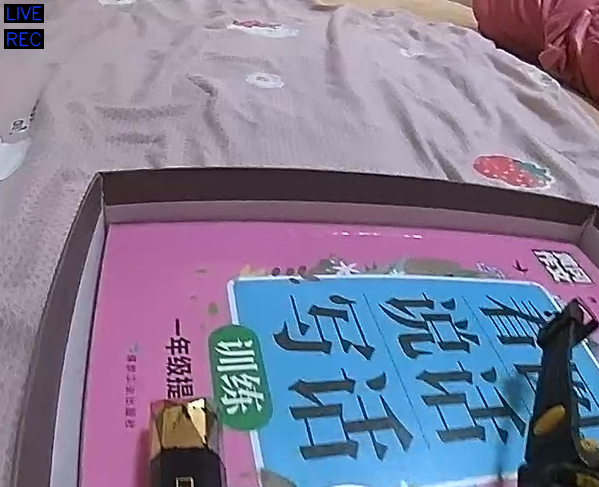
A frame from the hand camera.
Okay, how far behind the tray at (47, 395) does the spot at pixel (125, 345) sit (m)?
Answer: Roughly 0.047 m
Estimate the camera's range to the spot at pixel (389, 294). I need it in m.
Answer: Roughly 0.236 m
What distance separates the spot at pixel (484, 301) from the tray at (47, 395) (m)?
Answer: Roughly 0.196 m
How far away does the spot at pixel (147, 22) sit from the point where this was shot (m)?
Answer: Roughly 0.606 m
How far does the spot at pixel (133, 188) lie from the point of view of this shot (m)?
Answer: Roughly 0.252 m
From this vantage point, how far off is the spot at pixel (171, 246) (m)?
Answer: Roughly 0.245 m
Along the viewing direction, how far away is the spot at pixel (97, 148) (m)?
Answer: Roughly 0.340 m
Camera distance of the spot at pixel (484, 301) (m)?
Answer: Roughly 0.244 m
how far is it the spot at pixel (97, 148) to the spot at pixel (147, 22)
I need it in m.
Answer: Roughly 0.346 m
